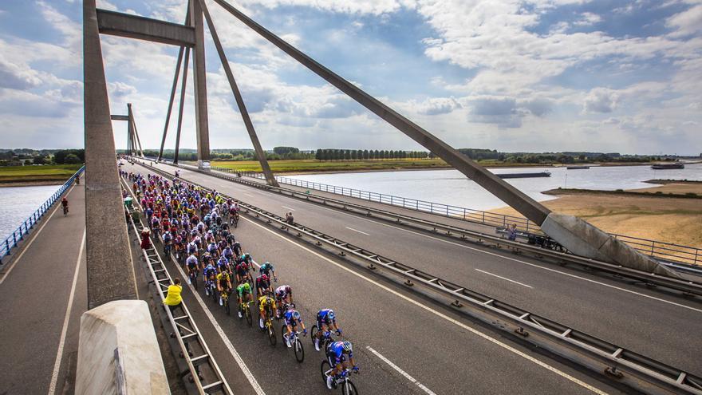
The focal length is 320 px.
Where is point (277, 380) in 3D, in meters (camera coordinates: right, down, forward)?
(-1.83, 4.53, 8.00)

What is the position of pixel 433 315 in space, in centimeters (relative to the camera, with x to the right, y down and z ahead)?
(280, 400, 1094)

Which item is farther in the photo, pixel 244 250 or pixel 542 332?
pixel 244 250

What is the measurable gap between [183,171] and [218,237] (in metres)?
65.8

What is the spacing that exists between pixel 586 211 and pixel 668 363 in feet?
160

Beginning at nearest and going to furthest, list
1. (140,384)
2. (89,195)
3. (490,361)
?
(140,384), (490,361), (89,195)

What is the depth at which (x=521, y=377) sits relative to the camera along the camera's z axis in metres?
7.94

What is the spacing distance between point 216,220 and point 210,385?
14.4 metres

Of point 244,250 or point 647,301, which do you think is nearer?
point 647,301

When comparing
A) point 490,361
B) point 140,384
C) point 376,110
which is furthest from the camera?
point 376,110

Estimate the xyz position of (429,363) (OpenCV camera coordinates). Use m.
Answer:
(2.07, 4.37, 8.50)

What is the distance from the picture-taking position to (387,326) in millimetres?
10289

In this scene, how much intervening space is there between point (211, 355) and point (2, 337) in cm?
794

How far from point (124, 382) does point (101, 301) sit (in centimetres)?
478

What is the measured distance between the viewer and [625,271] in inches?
547

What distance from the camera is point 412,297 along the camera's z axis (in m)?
12.3

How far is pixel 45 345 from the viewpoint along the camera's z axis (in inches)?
394

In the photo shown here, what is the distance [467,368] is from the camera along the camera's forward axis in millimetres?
8289

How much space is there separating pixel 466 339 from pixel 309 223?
55.2ft

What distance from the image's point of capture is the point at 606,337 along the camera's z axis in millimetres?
9648

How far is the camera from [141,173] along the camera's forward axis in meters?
66.2

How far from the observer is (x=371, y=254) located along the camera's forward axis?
15.8 metres
